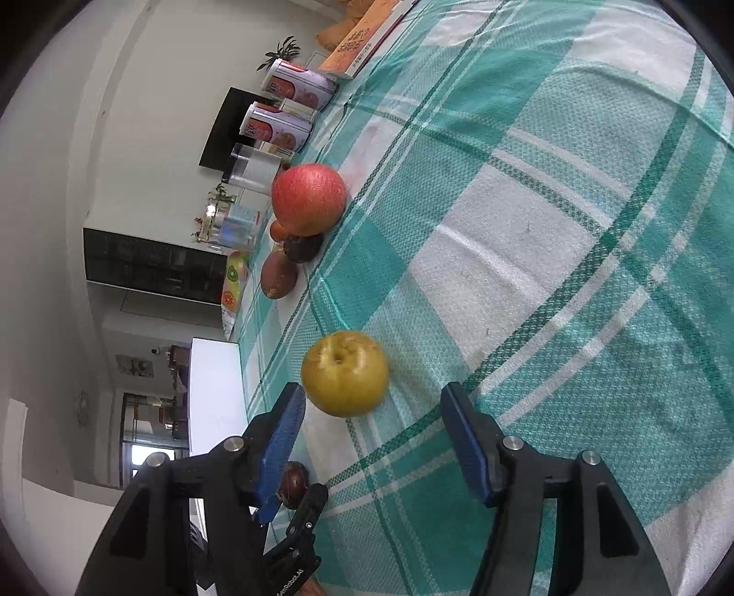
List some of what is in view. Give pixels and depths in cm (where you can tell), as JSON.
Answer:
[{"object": "red apple", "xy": [308, 197], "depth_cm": 20.7}, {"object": "small orange", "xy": [277, 230]}, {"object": "brown round fruit", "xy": [278, 276], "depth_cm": 28.5}, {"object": "yellow fruit", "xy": [344, 372], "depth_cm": 14.0}, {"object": "dark wrinkled fruit", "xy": [302, 247], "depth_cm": 26.6}]

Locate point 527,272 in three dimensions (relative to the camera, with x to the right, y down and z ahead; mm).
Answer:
(64, -18, 102)

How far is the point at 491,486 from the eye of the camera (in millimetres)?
63

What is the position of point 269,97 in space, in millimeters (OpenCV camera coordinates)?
(-953, -2040, 1936)

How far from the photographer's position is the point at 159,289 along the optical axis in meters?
2.826

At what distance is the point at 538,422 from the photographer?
8.8cm

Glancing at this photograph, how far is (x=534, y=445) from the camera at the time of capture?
0.282ft

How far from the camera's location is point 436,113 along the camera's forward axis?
0.521 feet

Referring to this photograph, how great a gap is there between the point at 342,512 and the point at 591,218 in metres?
0.231

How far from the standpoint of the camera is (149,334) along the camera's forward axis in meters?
3.413

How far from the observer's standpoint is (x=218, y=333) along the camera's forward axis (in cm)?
418.1

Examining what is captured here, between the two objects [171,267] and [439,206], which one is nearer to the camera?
[439,206]

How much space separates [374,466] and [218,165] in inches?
119.43

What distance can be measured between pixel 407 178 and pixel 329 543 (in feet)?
0.959

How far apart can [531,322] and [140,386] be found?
6051mm

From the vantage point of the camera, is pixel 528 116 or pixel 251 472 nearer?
pixel 251 472

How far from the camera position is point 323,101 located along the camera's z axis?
36.5cm

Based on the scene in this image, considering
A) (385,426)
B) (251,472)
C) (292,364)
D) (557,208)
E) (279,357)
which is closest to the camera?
(251,472)
